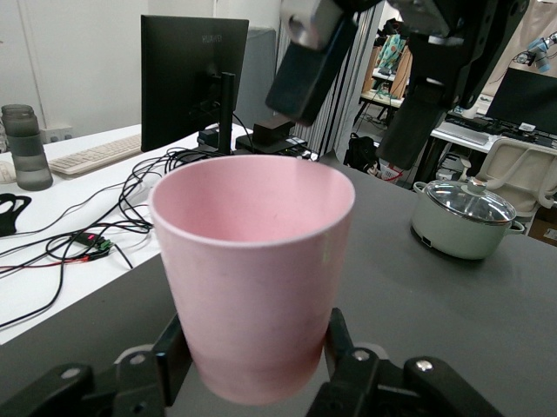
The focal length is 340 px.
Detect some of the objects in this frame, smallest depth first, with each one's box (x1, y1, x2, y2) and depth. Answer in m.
1. gray water bottle: [2, 104, 53, 191], 0.811 m
2. white pot with lid: [412, 178, 525, 260], 0.861 m
3. black computer monitor: [141, 16, 249, 152], 0.894 m
4. white keyboard: [49, 134, 141, 175], 1.088 m
5. beige office chair: [476, 138, 557, 219], 1.743 m
6. laptop: [436, 122, 489, 145], 2.093 m
7. black computer monitor: [486, 68, 557, 135], 2.139 m

